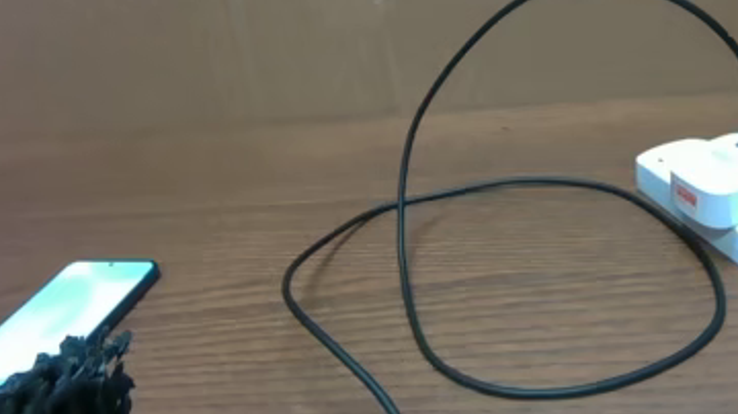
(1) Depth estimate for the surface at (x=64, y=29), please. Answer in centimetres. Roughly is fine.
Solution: 70 centimetres
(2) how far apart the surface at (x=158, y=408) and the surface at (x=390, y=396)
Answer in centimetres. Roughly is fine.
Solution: 12 centimetres
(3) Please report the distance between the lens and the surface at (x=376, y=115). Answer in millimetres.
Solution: 659 millimetres
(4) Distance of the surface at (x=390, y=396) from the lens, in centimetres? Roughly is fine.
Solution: 35 centimetres
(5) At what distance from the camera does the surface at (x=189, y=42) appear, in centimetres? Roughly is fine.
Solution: 67 centimetres
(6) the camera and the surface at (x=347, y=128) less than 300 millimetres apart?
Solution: no
